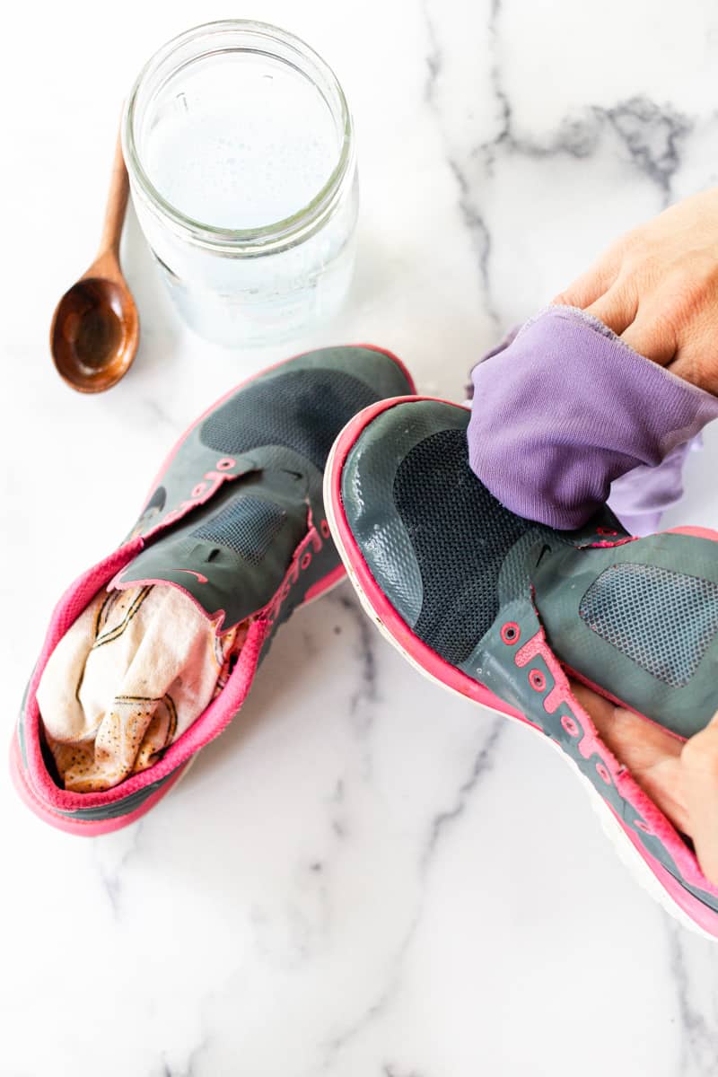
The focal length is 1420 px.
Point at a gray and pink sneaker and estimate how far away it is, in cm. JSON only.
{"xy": [222, 553], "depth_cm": 58.9}
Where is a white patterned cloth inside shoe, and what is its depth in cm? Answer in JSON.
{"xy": [130, 683], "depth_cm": 58.6}
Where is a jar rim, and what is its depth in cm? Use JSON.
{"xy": [270, 230], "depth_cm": 55.1}
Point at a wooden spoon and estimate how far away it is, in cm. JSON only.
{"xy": [99, 307], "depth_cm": 65.5}
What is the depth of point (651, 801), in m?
0.52
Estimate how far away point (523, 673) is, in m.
0.57
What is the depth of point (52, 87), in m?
0.67
